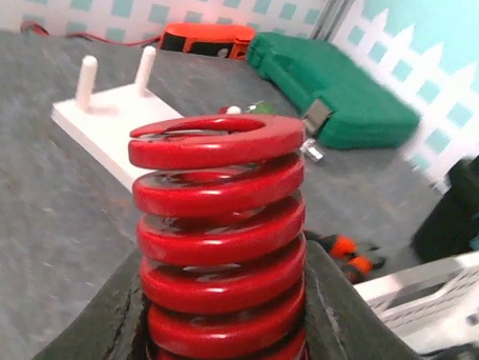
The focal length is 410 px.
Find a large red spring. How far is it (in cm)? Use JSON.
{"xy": [220, 228], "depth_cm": 6.9}
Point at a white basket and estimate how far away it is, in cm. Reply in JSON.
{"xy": [474, 297], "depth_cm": 34.4}
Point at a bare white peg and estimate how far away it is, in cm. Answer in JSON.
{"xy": [88, 65], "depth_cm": 37.3}
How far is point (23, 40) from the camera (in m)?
0.503
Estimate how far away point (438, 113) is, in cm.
60.2
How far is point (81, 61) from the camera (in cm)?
51.0
